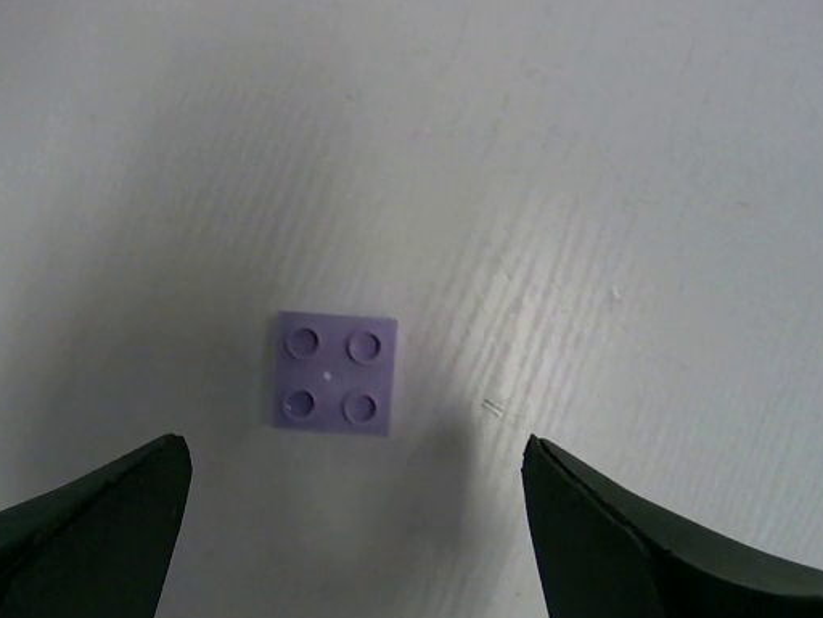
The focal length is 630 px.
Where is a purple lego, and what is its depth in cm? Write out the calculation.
Location: (336, 359)
Edge pixels: (329, 432), (337, 316)
Size in the image = sqrt((337 - 329)^2 + (432 - 316)^2) = 116 px
True size: about 3.0 cm
Distance = focal length * true size / size in the image = 630 * 3.0 / 116 = 16.3 cm
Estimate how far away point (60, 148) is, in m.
0.175
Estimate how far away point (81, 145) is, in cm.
17.6
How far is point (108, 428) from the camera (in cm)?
18.1
